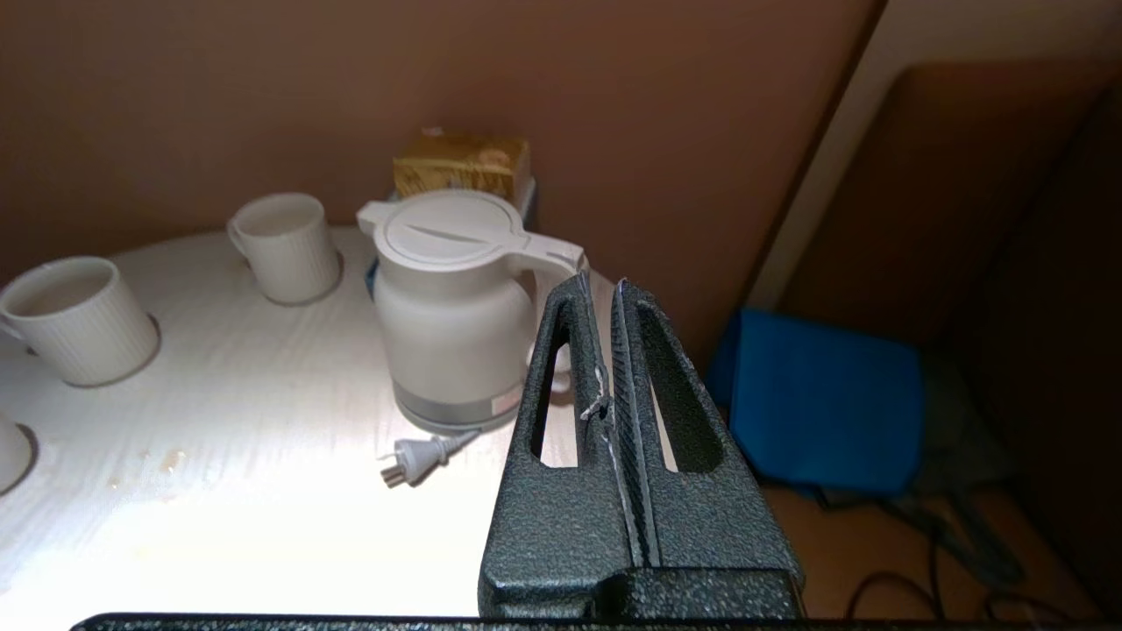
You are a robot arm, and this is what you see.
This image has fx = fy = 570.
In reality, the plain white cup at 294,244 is 3.4 in wide.
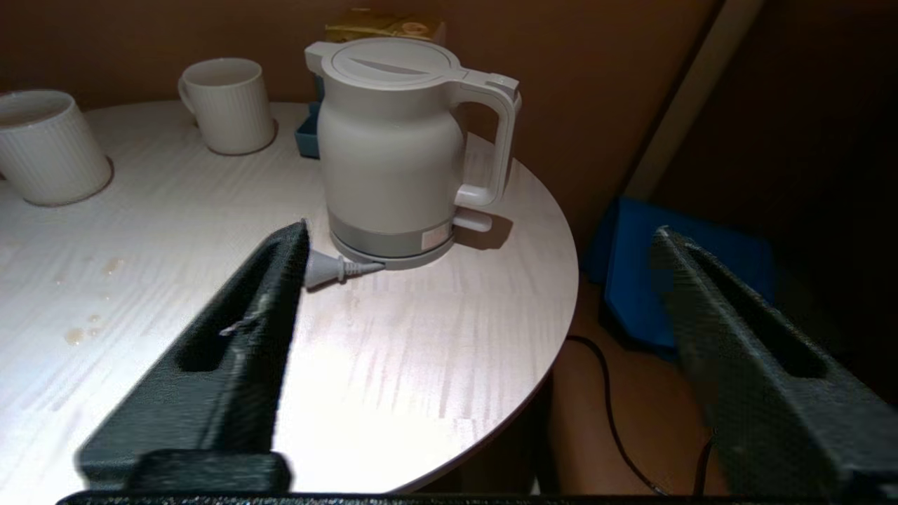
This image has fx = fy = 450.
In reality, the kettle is 6.7 in wide.
